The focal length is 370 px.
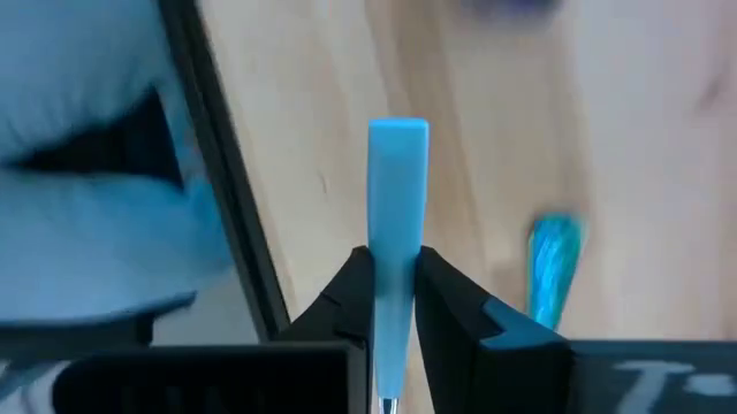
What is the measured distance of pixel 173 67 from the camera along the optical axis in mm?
166

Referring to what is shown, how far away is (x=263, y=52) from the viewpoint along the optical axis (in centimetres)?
15.5

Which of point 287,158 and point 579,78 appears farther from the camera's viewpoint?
point 287,158

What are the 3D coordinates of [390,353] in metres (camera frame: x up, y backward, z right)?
(-0.043, -0.109, 0.007)

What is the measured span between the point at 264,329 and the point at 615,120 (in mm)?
173

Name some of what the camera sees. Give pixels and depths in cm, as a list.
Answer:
- teal-handled spoon [396,197]: 8.8 cm

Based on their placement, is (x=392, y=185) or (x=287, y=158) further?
(x=287, y=158)

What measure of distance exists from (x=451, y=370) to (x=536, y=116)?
10.3cm

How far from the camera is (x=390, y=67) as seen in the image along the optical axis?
145 mm

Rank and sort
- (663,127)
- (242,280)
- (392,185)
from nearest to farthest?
(392,185), (663,127), (242,280)

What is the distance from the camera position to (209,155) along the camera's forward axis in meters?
0.169

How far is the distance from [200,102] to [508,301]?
0.157m

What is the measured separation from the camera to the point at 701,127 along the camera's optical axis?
127 mm

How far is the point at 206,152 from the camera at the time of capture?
0.168 metres

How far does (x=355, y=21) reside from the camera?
145 millimetres

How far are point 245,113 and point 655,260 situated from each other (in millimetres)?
173

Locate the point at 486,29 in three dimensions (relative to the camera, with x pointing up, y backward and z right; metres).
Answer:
(0.064, -0.135, 0.043)

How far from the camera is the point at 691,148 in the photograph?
0.129 m
